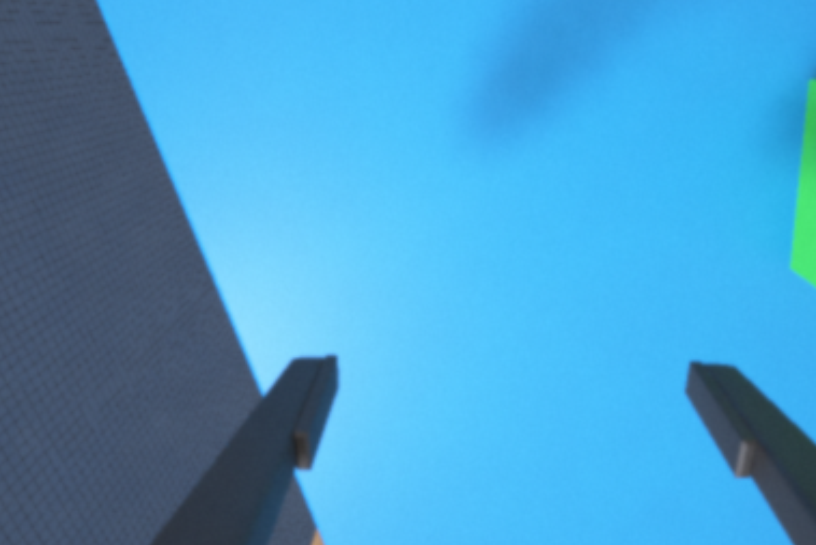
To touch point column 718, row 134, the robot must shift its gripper 5.1 cm right, 3.4 cm up and 4.5 cm forward.
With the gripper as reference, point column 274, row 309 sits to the left.
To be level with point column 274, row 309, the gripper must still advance 4.5 cm.
